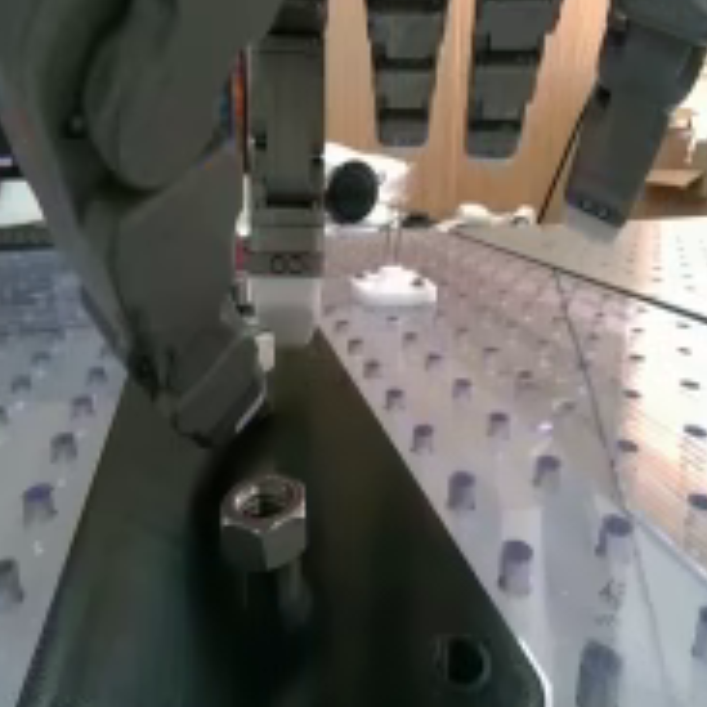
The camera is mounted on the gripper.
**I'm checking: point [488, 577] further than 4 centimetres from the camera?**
yes

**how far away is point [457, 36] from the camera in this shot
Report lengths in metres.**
It's about 2.763 metres away.

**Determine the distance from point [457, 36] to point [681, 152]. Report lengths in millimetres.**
Approximately 1289 millimetres.

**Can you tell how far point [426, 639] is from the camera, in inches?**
3.2 inches or so.

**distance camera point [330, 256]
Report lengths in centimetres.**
39.2 centimetres or so.

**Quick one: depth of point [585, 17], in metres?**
About 2.957 metres from the camera.

